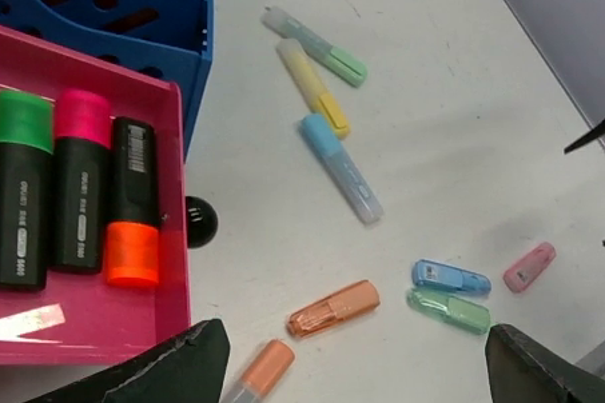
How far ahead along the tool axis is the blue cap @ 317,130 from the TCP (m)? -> About 0.336 m, forward only.
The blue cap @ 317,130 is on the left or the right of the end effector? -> Easy: left.
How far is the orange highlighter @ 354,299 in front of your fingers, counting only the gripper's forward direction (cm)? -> Close to 18.5 cm.
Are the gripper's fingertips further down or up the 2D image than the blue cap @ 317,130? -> The gripper's fingertips are further down in the 2D image.
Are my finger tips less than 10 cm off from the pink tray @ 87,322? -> no
